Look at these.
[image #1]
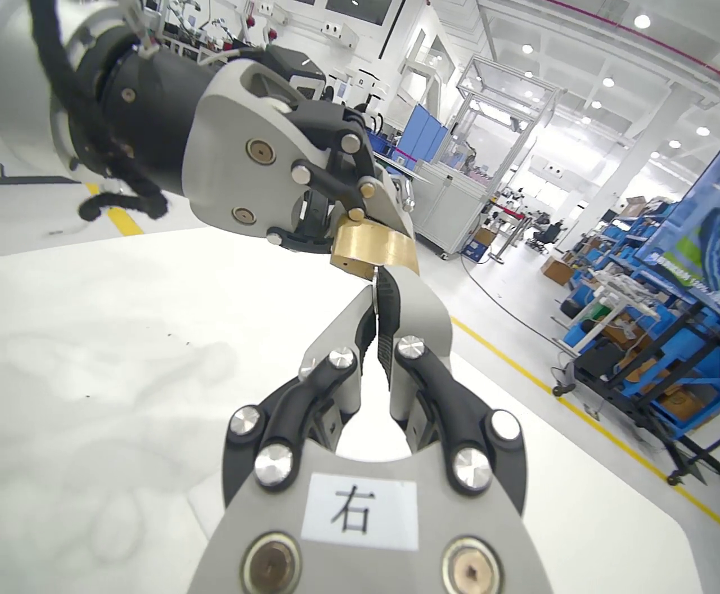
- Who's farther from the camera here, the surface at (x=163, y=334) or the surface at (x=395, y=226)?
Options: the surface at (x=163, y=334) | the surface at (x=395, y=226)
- the surface at (x=163, y=334)
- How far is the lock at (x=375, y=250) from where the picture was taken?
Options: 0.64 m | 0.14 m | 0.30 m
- 0.14 m
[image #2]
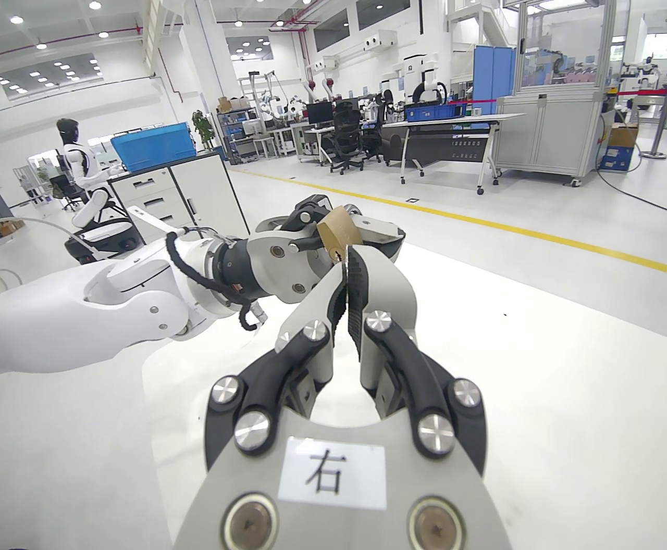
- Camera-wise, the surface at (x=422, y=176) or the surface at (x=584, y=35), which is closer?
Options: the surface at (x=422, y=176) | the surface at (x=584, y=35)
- the surface at (x=584, y=35)
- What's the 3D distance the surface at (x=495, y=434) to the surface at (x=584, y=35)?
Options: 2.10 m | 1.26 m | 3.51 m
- 3.51 m
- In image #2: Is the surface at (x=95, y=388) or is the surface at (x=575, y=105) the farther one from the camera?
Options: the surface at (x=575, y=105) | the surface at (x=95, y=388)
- the surface at (x=575, y=105)
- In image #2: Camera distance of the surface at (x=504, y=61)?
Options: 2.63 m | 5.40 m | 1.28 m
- 5.40 m
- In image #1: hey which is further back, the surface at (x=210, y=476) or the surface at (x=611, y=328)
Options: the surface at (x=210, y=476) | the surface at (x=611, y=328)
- the surface at (x=611, y=328)
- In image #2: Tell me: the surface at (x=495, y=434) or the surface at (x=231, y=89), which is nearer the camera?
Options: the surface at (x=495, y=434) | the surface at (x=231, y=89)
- the surface at (x=495, y=434)
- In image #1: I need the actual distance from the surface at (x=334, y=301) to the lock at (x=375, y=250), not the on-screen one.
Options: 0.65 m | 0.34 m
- 0.34 m
